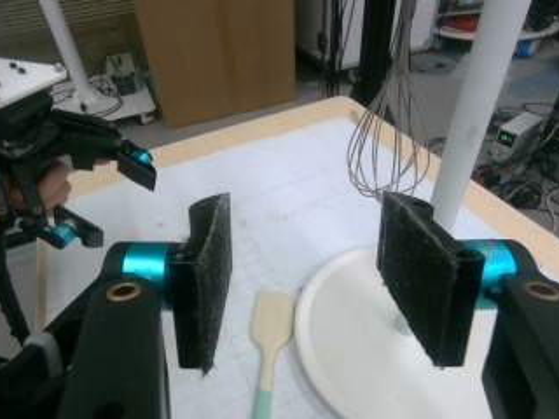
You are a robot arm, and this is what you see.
Input: What's the 3D distance point (310, 37) to point (341, 386)? Use a full sentence.
Output: As the crow flies, point (310, 37) to point (341, 386) is 2.27 m.
Input: i need the depth for point (282, 383)
Use a full sentence.
Output: Along the camera's viewing axis, point (282, 383) is 0.33 m out.
Input: distance from camera to point (341, 386)? Use a full sentence.
Output: The distance between the lens and point (341, 386) is 0.32 m.
Input: At what distance from the camera does point (297, 28) appear? Use a full sentence.
Output: In this image, the depth of point (297, 28) is roughly 2.33 m.
Input: Where along the depth axis is point (310, 37), counting from the camera? Use a full sentence.
Output: Seen from the camera, point (310, 37) lies at a depth of 2.26 m.
Input: How far off is point (213, 56) from whoever took this picture? Use a full sentence.
Output: From where the picture was taken, point (213, 56) is about 1.82 m away.
Input: Depth to point (374, 86), please. Use a full sentence.
Output: Point (374, 86) lies at roughly 1.48 m from the camera.
Input: What's the depth of point (523, 63) in this frame? Use a full sentence.
Output: The estimated depth of point (523, 63) from the camera is 2.36 m.
